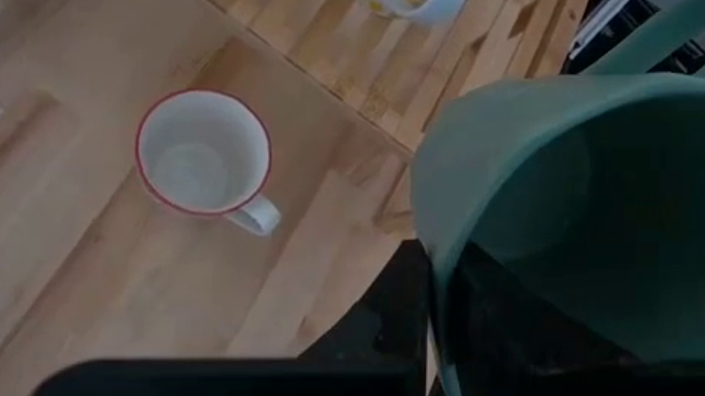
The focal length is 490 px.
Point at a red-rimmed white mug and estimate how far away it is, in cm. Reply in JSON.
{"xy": [202, 132], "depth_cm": 37.7}
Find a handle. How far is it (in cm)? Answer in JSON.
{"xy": [256, 216], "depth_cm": 33.4}
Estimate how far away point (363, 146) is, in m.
0.488
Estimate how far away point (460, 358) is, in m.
0.088
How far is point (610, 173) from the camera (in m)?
0.158
